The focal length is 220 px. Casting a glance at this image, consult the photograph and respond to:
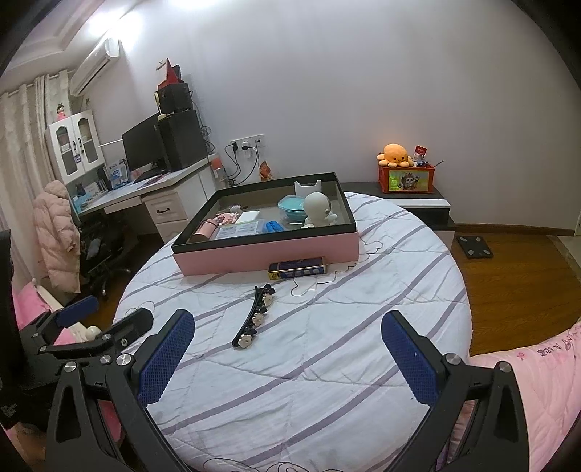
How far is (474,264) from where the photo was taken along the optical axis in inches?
42.22

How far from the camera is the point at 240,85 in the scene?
1.153 meters

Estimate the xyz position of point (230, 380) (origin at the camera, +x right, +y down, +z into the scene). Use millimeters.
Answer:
(-56, 130, 190)

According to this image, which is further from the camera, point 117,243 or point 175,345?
point 117,243

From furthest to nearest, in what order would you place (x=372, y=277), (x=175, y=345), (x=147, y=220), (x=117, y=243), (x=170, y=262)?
(x=147, y=220), (x=117, y=243), (x=170, y=262), (x=372, y=277), (x=175, y=345)

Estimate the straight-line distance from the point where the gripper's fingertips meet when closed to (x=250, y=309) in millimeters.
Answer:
151

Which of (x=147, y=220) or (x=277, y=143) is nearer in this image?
(x=277, y=143)

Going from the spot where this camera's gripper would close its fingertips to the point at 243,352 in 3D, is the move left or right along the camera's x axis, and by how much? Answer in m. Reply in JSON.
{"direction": "left", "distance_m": 0.047}

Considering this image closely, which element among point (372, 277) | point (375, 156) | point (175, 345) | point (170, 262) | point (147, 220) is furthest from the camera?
point (147, 220)

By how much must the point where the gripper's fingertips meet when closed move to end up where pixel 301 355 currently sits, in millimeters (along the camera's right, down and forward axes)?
(14, 68, 75)

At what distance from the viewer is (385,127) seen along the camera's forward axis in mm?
1142

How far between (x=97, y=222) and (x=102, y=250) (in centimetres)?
26.7

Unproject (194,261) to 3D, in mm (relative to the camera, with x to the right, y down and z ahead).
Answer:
(-144, 20, 330)

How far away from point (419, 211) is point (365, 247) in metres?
0.951

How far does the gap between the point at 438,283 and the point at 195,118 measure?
1585 mm

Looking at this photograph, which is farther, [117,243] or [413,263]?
[117,243]

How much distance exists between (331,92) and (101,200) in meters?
2.034

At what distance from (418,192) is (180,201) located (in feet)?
4.501

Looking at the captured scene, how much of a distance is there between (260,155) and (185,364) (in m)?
1.446

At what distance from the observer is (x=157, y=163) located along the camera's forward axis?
1483 millimetres

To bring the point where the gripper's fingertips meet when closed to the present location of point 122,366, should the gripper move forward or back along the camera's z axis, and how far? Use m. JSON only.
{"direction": "back", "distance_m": 0.072}

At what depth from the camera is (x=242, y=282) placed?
0.313m

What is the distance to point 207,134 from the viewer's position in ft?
4.600

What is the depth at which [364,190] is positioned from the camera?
1254mm

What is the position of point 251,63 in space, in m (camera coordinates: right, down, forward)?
(-0.220, -1.182, 1.049)

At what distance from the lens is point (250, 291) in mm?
295

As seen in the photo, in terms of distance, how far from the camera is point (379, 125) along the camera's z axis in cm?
114.4
